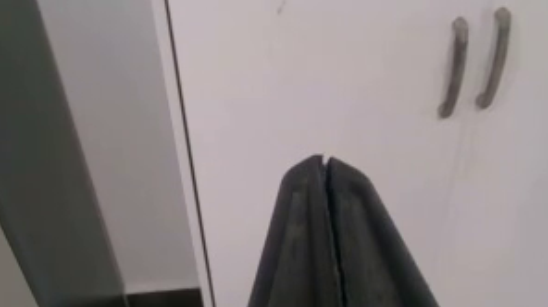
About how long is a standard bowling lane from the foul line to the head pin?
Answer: It is about 18 metres, or 60 feet, long.
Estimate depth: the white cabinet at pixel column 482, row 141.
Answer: roughly 58.6 cm
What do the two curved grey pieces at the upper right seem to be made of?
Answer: Probably metal
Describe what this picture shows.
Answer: A dark gripper points toward a plain white cabinet with two curved grey handles at the upper right, and there are grey and pale surfaces on the left.
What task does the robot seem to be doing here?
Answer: It seems to be approaching a cabinet, perhaps to open one of its doors.
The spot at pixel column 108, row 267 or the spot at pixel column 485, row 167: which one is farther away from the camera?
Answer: the spot at pixel column 108, row 267
